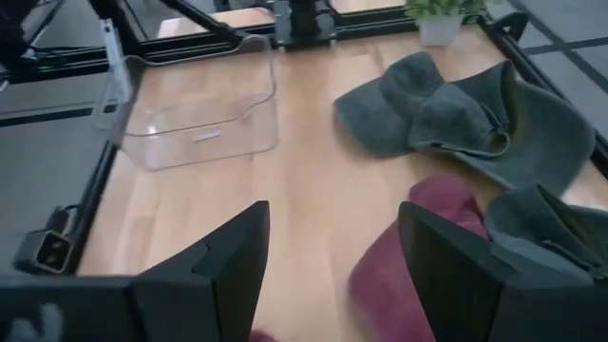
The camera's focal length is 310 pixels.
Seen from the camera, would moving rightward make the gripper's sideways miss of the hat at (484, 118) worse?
No.

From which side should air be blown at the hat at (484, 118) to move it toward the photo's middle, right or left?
Right.

